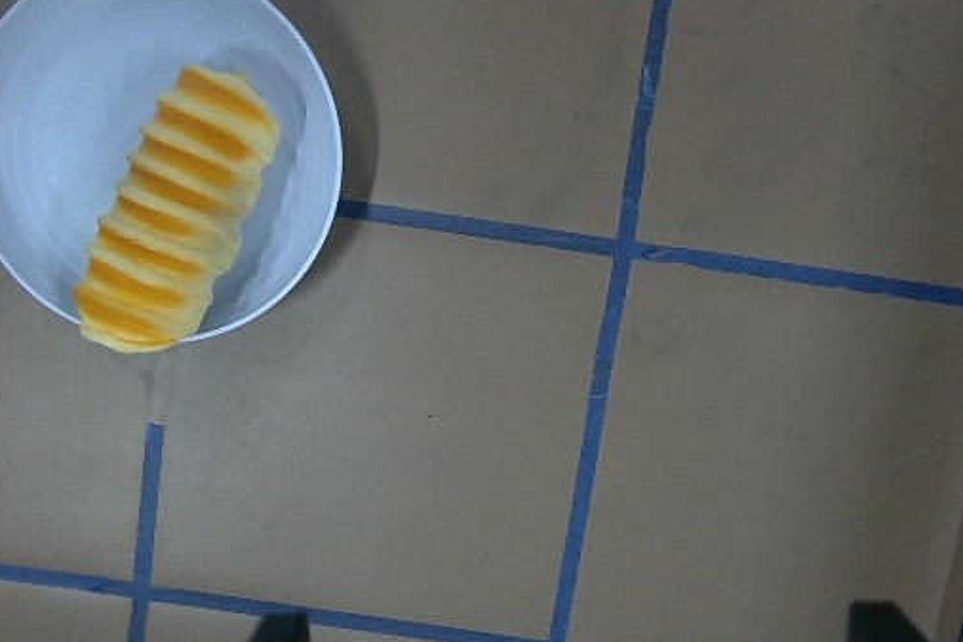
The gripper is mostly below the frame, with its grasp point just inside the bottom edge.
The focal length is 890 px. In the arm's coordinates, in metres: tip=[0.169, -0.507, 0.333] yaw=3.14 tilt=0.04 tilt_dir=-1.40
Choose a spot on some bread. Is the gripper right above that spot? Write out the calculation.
Bread: at (179, 210)
Where the gripper would land: (535, 366)
Offset right in the picture ≈ -0.175 m
Offset up in the picture ≈ 0.090 m
Picture right, in the arm's axes = (cos(yaw), sin(yaw)) = (cos(3.14), sin(3.14)) = (-1.000, 0.002)
Picture up, in the arm's axes = (-sin(yaw), cos(yaw)) = (-0.002, -1.000)
Move = offset right · picture right + offset up · picture up = -0.175 · (-1.000, 0.002) + 0.090 · (-0.002, -1.000) = (0.175, -0.090) m
Target = tip + move = (0.169, -0.507) + (0.175, -0.090) = (0.344, -0.597) m
Length of the move = √(0.175² + (-0.090)²) = 0.197 m
Lined up (within 0.02 m)? 0.197 ≥ 0.02, so no
